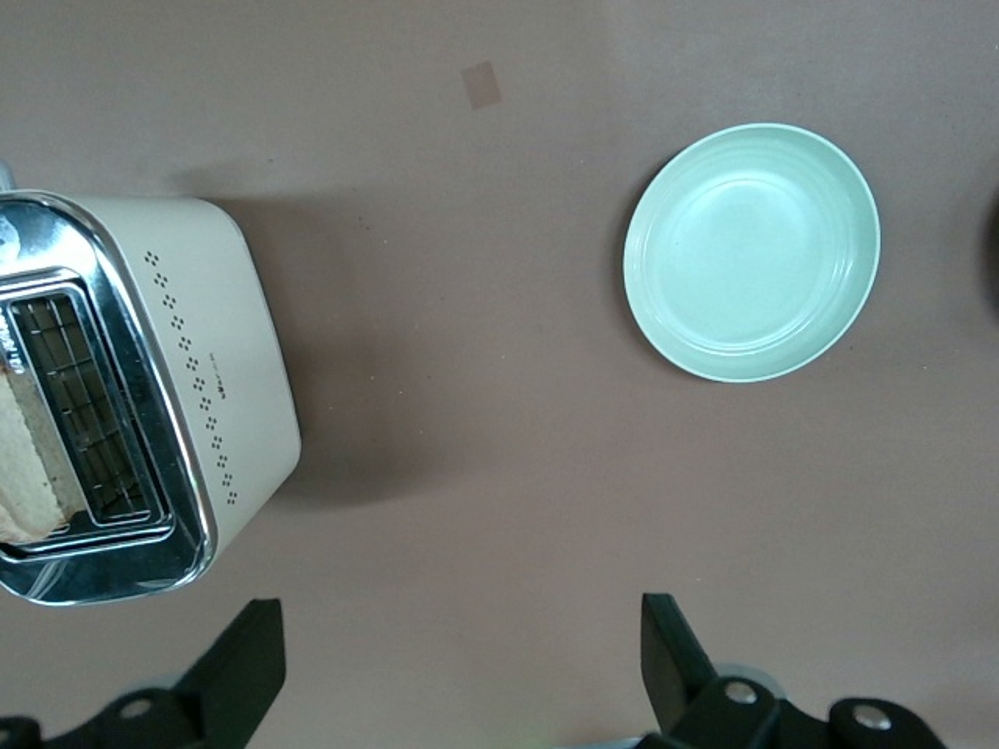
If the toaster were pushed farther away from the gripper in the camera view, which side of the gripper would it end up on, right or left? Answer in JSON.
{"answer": "left"}

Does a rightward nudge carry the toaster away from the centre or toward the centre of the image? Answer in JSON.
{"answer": "toward the centre"}

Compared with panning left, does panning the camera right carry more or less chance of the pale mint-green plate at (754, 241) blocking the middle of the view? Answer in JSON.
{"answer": "more"}

